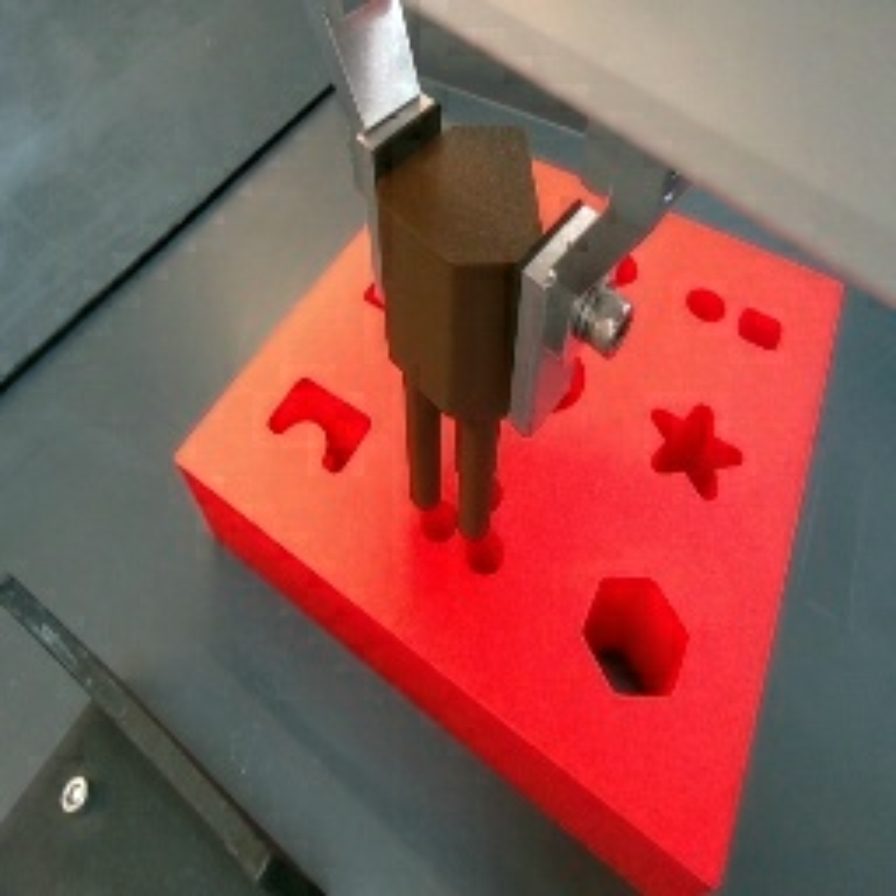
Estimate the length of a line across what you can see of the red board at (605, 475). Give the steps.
True size ≈ 23.8 cm
Edge pixels: (418, 702), (782, 262)
Size in pixels = √((782 − 418)² + (702 − 262)²) = 571 px
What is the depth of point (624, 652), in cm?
22.5
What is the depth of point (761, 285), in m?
0.265
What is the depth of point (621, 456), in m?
0.221
